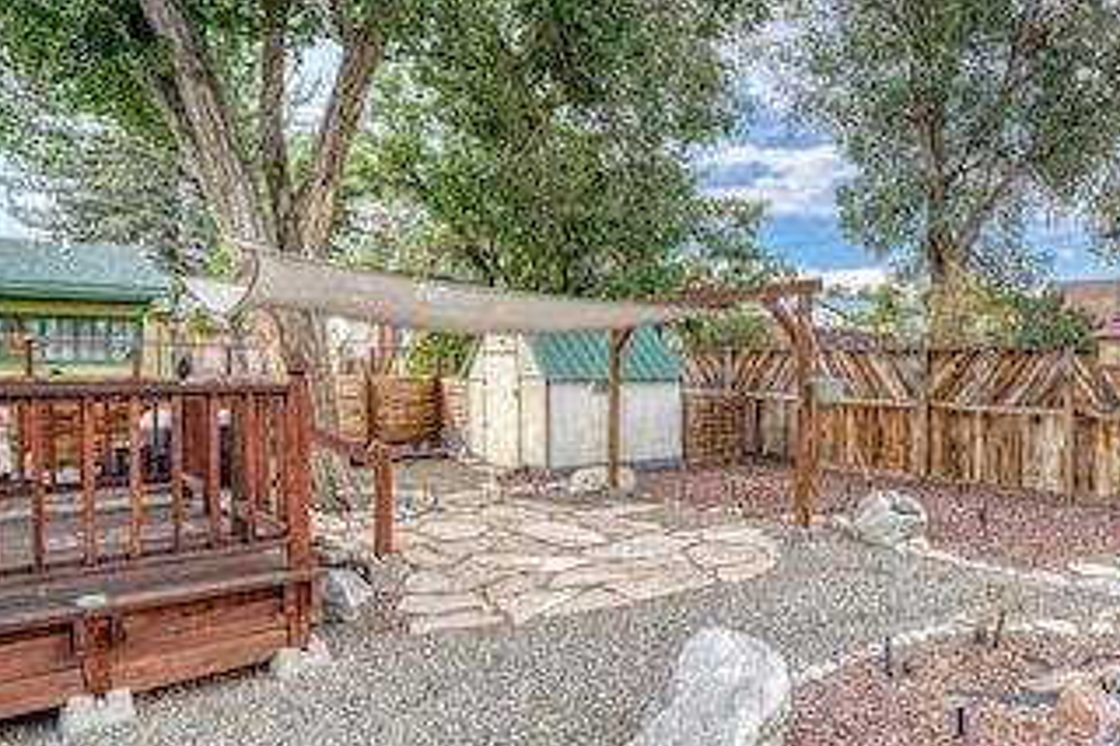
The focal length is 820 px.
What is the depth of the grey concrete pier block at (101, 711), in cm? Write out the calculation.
Opposite edges: (56, 723), (135, 701)
Physical span ≈ 32.5 cm
Apparent span = √((135 − 56)² + (723 − 701)²) = 82 px
Depth = focal length × physical span / apparent span = 820 × 32.5 / 82 = 325.0 cm
